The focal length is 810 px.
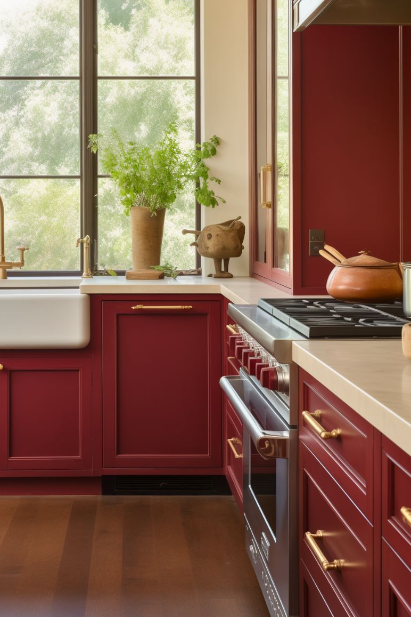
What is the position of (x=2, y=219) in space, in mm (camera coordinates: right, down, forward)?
(-1060, -462, 4171)

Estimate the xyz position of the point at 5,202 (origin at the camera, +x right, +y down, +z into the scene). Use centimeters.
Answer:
(-107, -57, 427)

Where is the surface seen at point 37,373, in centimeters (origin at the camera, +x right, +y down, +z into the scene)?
(-76, 29, 362)

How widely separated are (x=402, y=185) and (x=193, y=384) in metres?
1.27

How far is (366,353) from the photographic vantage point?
174 cm

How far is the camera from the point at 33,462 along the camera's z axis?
143 inches

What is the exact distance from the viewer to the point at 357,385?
140cm

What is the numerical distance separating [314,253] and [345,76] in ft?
2.26

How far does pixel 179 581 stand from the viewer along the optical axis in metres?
2.75

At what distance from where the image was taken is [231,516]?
341 cm

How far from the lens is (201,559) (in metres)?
2.94

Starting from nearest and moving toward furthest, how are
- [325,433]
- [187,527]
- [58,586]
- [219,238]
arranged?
[325,433]
[58,586]
[187,527]
[219,238]

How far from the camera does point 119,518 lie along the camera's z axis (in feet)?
11.1

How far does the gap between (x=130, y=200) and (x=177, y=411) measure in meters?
1.09

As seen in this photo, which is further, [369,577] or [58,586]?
[58,586]

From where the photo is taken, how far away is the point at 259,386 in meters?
2.38

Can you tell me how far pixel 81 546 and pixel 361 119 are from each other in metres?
1.93

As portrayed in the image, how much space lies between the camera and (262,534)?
7.79 feet

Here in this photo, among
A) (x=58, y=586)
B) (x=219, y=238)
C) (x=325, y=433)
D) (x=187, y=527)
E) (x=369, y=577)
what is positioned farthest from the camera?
(x=219, y=238)

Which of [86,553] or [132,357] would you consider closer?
[86,553]

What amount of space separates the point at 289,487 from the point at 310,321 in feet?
1.33

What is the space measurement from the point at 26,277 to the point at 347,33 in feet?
6.90

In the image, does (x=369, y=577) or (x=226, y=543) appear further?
(x=226, y=543)
